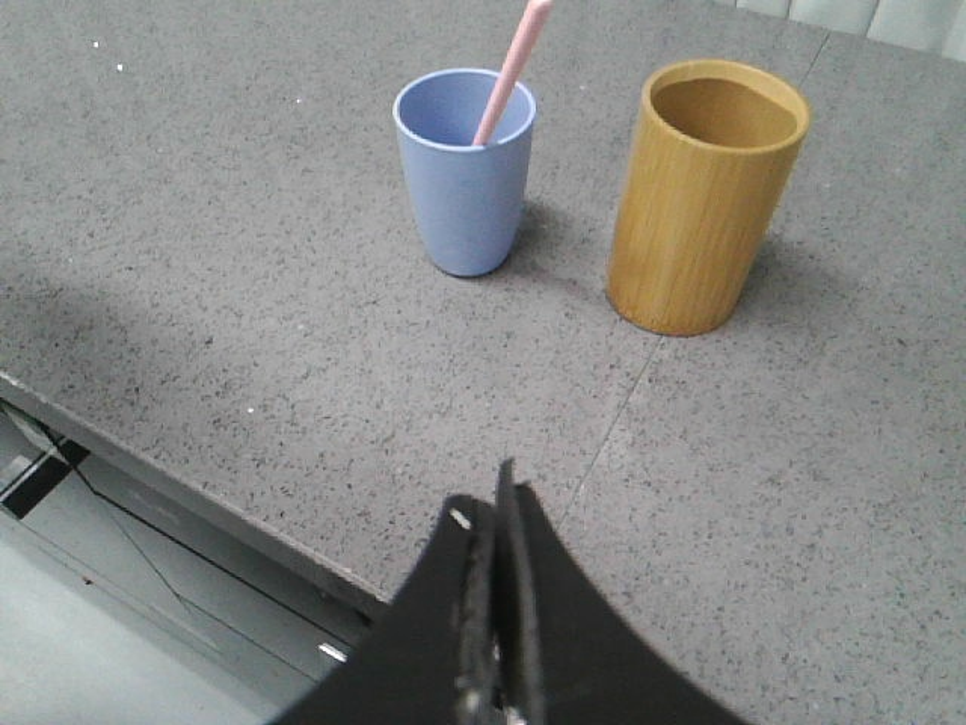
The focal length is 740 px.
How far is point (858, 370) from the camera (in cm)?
42.6
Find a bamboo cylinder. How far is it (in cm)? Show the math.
Position in the image: (722, 127)
Endpoints: (637, 323), (743, 64)
Apparent span = sqrt((743 - 637)^2 + (323 - 64)^2) = 280 px
Actual span: about 14.9 cm
Depth = focal length * actual span / apparent span = 740 * 14.9 / 280 = 39.4 cm
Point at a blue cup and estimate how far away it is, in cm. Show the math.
Position in the image: (468, 188)
Endpoints: (464, 70), (464, 275)
Apparent span = 275 - 70 = 205 px
Actual span: about 12.1 cm
Depth = focal length * actual span / apparent span = 740 * 12.1 / 205 = 43.7 cm
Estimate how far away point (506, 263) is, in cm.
48.3
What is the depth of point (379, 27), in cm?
68.7
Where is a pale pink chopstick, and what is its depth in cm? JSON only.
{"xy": [532, 29], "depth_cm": 30.1}
